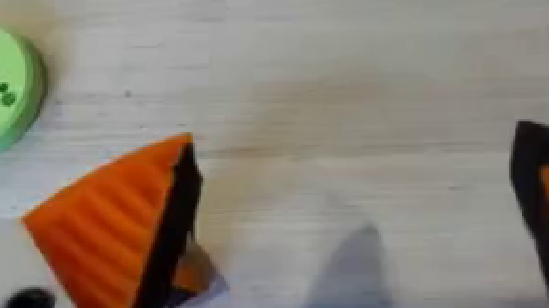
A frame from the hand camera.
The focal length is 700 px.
Checking: how far is the spot at pixel 85,87 from my camera right now, in metres? Round it. Answer: ~0.45 m.
Checking: how far is the spot at pixel 375,226 from my camera right now, in metres? Round it. Answer: ~0.40 m.
Q: distance between the spot at pixel 75,35 and the spot at pixel 375,226, in metres? Round it. Answer: ~0.23 m.
